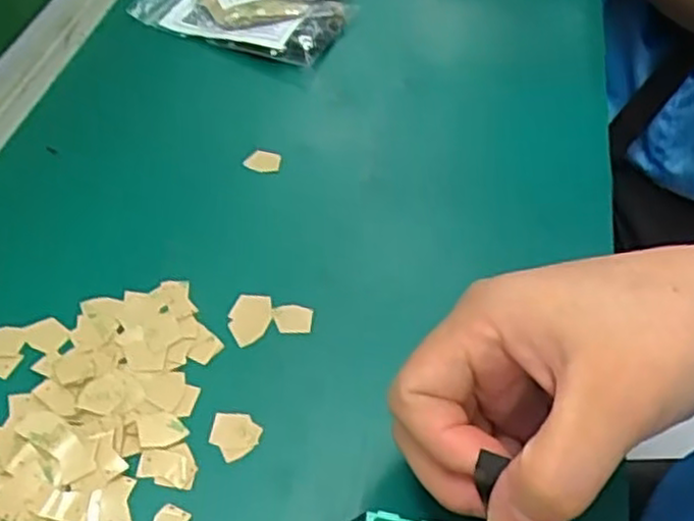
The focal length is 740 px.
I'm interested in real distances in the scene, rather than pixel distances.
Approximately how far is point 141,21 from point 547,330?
0.32 metres

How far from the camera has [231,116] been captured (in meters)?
0.46

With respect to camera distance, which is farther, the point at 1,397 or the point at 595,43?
the point at 595,43

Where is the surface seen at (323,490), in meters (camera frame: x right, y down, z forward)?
(-0.009, 0.084, 0.273)

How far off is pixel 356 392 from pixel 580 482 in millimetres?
117

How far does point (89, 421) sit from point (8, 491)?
3.4 cm

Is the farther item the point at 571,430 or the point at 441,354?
the point at 441,354

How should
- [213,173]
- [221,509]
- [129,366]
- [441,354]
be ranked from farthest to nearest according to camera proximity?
1. [213,173]
2. [129,366]
3. [221,509]
4. [441,354]

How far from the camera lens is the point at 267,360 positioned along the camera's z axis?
305 mm

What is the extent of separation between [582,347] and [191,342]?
0.520 ft

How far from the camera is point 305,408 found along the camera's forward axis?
0.961 feet

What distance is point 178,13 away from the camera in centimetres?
44.5

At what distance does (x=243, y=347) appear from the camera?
0.31 m

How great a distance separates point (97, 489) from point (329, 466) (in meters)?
0.08

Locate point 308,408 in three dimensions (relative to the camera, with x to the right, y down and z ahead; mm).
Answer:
(-15, 58, 293)

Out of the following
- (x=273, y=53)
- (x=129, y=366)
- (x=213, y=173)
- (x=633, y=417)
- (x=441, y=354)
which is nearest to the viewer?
(x=633, y=417)

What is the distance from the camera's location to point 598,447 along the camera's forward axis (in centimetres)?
20.3

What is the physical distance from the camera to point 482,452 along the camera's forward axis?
0.23 m

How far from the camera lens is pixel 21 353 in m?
0.29

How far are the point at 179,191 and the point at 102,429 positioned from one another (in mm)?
251

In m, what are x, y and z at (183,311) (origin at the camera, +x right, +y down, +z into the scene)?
(-0.068, 0.021, 0.312)

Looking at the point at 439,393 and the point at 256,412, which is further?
the point at 256,412

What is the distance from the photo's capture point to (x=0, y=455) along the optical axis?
263 mm
